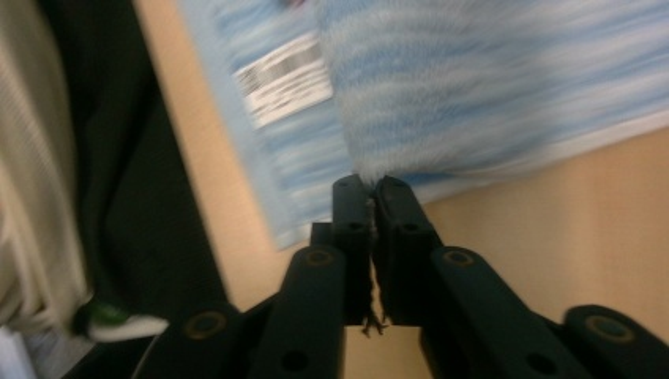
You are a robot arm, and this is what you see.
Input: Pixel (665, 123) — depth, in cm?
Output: 14.7
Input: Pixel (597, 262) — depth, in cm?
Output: 15.9
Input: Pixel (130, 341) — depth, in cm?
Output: 24.0
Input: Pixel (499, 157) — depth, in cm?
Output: 14.2
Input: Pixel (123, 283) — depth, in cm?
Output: 21.4
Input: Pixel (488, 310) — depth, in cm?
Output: 5.7
